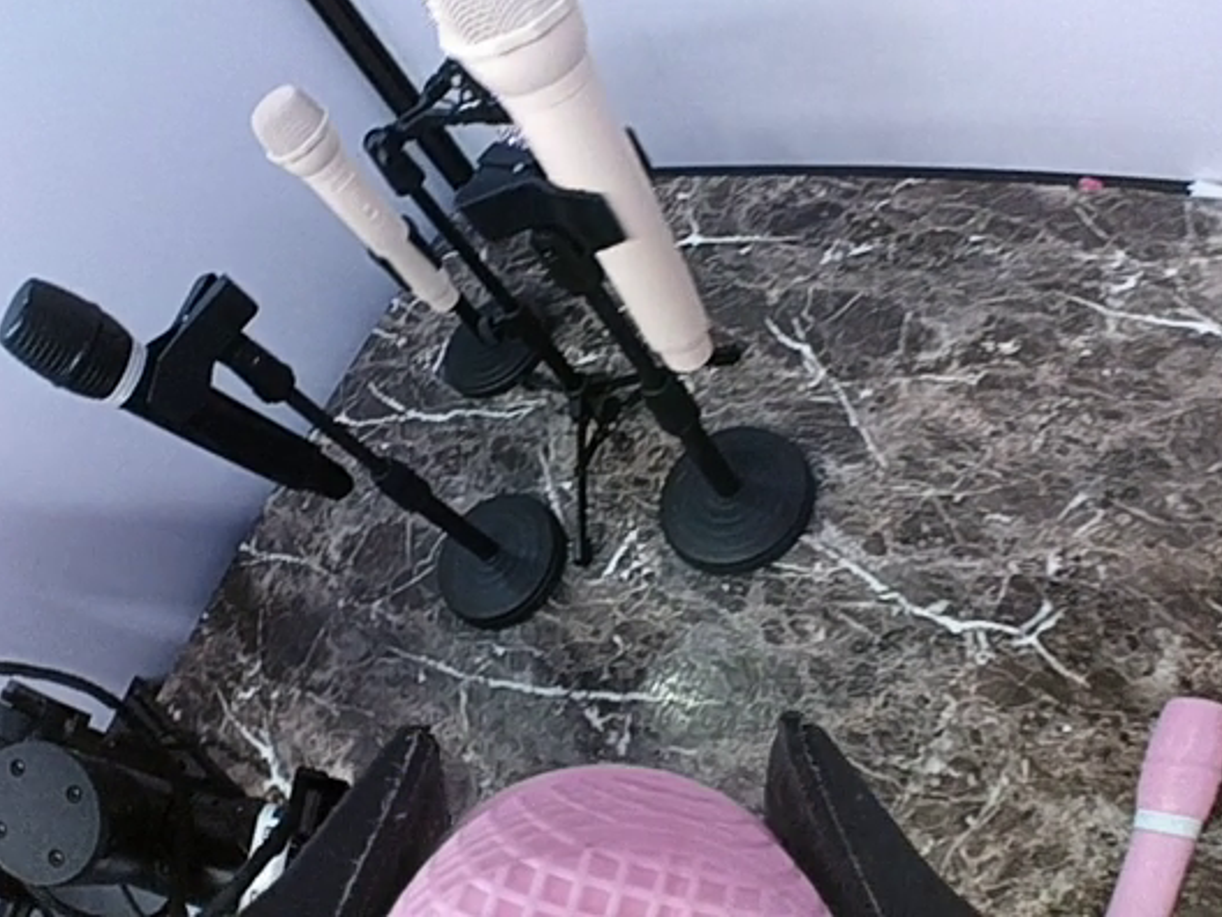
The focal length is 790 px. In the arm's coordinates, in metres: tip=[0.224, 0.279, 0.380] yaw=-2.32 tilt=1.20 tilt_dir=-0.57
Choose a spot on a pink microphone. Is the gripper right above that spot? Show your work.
Pink microphone: pixel (614, 855)
Going straight down, the gripper lands at: (606, 765)
Gap right in the image ≈ 0.009 m
Gap up in the image ≈ -0.014 m
Image right, in the arm's axes = (cos(yaw), sin(yaw)) = (cos(-2.32), sin(-2.32)) = (-0.681, -0.732)
Image up, in the arm's axes = (-sin(yaw), cos(yaw)) = (0.732, -0.681)
Move = gap right · image right + gap up · image up = 0.009 · (-0.681, -0.732) + (-0.014) · (0.732, -0.681) = (-0.016, 0.003) m
Target = tip + move = (0.224, 0.279) + (-0.016, 0.003) = (0.208, 0.282) m
Distance to move = √((-0.016)² + 0.003²) = 0.016 m
Lined up (within 0.02 m)? 0.016 < 0.02, so yes
